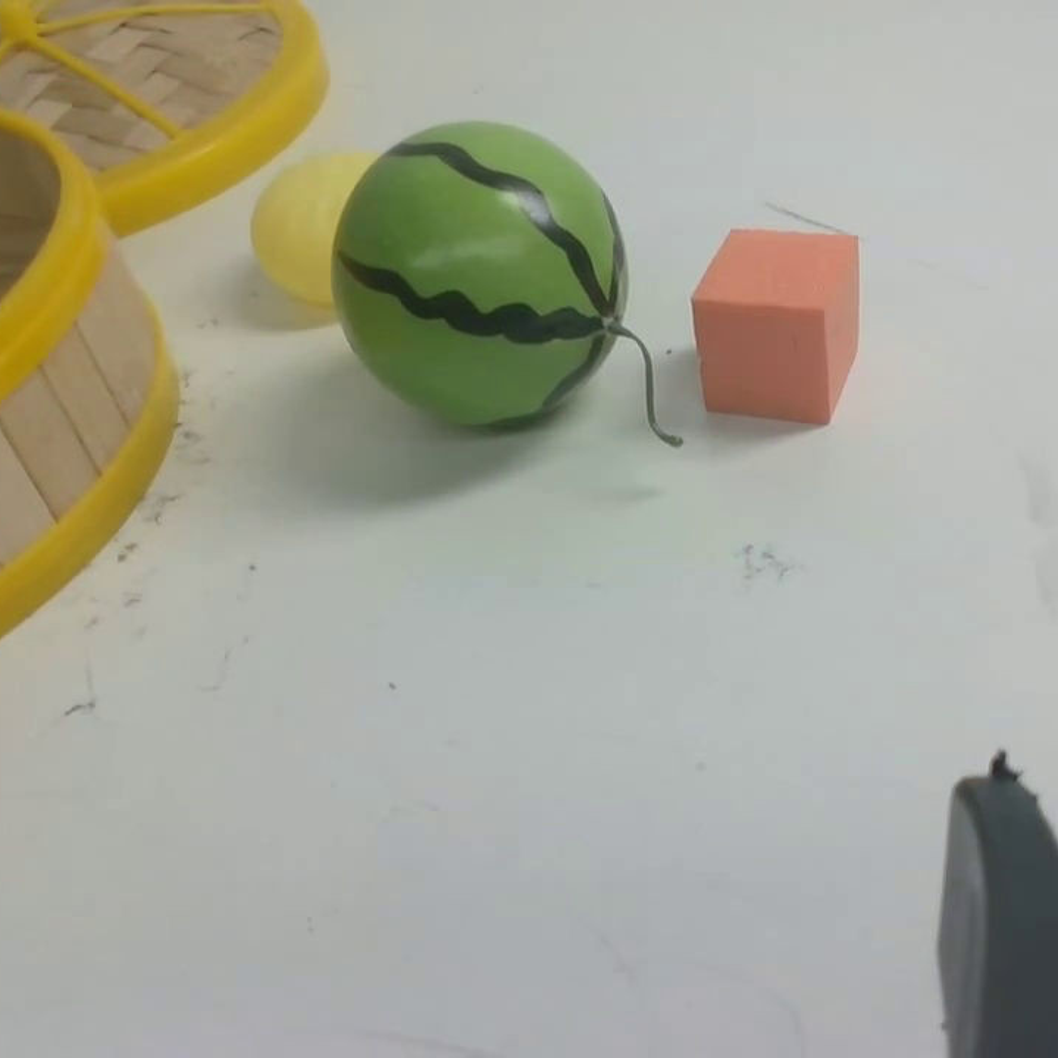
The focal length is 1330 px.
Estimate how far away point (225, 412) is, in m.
0.393
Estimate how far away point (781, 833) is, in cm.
25.8
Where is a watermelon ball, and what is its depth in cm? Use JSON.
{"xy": [481, 262], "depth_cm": 31.7}
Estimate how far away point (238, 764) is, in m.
0.293
